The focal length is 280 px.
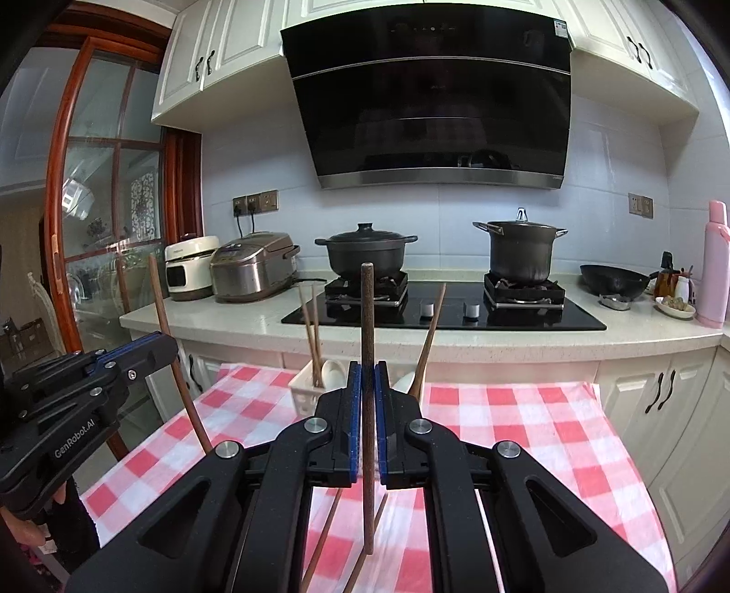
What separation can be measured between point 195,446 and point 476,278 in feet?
3.236

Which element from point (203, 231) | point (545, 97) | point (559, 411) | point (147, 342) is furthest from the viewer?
point (203, 231)

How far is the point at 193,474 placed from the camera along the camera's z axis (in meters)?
0.051

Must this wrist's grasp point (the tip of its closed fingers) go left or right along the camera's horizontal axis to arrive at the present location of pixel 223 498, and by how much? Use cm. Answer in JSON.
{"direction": "left", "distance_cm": 3.4}

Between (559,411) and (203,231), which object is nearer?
(559,411)

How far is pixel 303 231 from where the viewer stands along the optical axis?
1.149 meters

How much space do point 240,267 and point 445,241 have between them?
29.03 inches

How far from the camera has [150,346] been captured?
12.5 centimetres

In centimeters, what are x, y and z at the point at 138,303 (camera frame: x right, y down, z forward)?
(-123.1, 0.7, 115.7)

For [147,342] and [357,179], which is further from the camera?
[357,179]

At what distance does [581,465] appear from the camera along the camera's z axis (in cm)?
26.5

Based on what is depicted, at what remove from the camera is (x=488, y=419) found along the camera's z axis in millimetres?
417

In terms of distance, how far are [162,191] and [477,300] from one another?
4.930ft

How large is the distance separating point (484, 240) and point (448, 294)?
34.6 centimetres

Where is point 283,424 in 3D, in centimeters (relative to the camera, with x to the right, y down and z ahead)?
(-14.5, 21.2, 44.1)

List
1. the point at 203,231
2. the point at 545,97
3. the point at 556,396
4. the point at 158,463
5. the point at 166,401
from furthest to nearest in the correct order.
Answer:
1. the point at 203,231
2. the point at 166,401
3. the point at 545,97
4. the point at 556,396
5. the point at 158,463

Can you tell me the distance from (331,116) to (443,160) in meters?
0.401

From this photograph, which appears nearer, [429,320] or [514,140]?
[429,320]

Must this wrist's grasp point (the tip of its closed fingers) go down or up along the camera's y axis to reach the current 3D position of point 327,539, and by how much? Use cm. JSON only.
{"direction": "down", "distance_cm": 23.0}

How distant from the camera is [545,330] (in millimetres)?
520

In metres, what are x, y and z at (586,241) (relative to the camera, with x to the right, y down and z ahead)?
(0.896, -0.247, 0.872)

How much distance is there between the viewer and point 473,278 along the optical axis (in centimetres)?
99.1

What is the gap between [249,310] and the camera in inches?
30.82

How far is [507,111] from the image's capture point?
0.650m

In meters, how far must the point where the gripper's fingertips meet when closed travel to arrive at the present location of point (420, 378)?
0.210

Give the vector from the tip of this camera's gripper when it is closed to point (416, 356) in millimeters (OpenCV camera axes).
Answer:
(93, 66, 394)

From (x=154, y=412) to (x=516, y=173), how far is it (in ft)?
7.986
